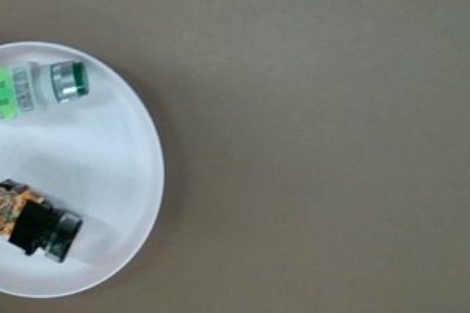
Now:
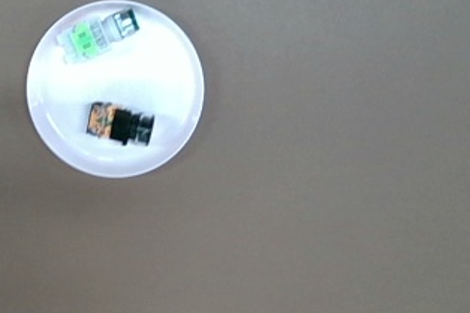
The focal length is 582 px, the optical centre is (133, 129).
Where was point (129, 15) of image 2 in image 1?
[74, 71]
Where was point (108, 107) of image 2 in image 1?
[19, 193]
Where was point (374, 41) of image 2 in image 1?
[424, 180]
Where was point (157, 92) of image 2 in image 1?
[97, 182]
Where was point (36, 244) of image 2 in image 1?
out of view
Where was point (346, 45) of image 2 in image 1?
[381, 177]
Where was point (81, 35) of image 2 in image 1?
out of view
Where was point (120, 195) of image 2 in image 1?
out of view
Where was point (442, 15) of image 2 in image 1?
out of view
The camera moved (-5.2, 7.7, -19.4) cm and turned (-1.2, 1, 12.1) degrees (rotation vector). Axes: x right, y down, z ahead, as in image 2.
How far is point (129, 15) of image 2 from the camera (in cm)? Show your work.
In image 1: (74, 71)
Lens distortion: small
Corrected for the turn = (74, 71) rotated by (1.2, -1, -12.1) degrees = (51, 73)
Disparity in x = 51 − 129 = -78 px
Pixels from centre = 51 − 133 = -82 px
Depth = (focal length × move right − pixels from centre × move ahead) / disparity = (582 × (-5.2) − (-82) × (-19.4)) / (-78) = (-3026.4 − 1590.8) / (-78) = -4617.2 / (-78) = 59.2 cm
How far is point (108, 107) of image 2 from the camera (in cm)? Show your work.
In image 1: (19, 193)
Lens distortion: small
Corrected for the turn = (19, 193) rotated by (1.2, -1, -12.1) degrees = (23, 205)
Disparity in y = 205 − 107 = 98 px
Pixels from centre = 205 − 129 = 76 px
Depth = (focal length × move down − pixels from centre × move ahead) / disparity = (582 × 7.7 − 76 × (-19.4)) / 98 = (4481.4 − (-1474.4)) / 98 = 5955.8 / 98 = 60.8 cm
